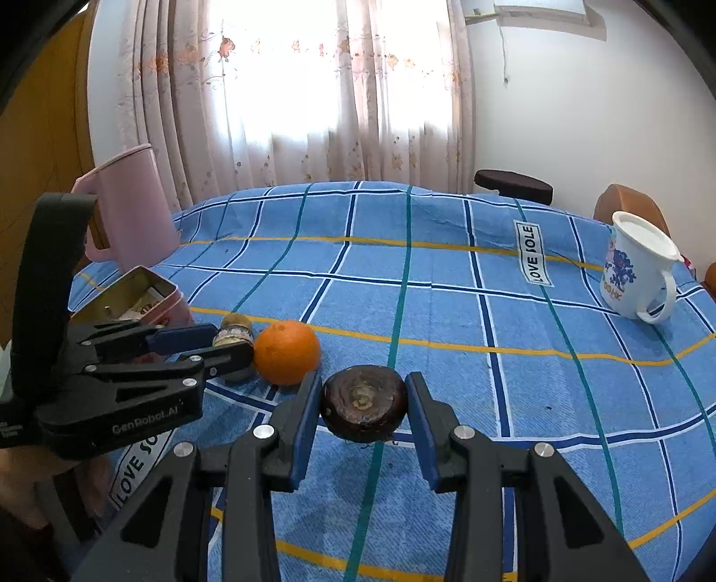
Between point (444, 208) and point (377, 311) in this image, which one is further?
point (444, 208)

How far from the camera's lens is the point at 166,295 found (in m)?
0.259

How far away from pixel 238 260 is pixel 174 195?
0.771 metres

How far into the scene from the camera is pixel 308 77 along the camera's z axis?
3.066ft

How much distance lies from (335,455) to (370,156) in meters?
1.505

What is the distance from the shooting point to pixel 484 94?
164.3cm

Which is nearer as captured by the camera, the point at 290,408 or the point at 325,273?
the point at 290,408

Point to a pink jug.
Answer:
(129, 206)

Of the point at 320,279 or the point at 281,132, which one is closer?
the point at 320,279

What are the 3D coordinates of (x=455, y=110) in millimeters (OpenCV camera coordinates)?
(731, -1522, 1623)

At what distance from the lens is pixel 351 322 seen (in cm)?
22.9

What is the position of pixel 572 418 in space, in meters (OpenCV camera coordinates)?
(0.139, 0.073, 0.130)

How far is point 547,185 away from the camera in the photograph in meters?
1.511

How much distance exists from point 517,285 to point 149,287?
45.0cm

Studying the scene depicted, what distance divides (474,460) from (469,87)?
2504mm

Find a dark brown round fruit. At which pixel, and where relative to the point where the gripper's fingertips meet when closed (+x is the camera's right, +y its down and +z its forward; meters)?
(364, 402), offset (0.000, 0.001, -0.023)

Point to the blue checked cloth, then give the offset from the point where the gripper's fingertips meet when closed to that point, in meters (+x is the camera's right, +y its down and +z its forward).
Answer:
[402, 268], offset (0.044, -0.079, 0.161)

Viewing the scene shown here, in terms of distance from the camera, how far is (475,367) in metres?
0.180

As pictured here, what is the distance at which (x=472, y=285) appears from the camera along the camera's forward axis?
259 mm

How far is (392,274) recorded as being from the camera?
0.931ft
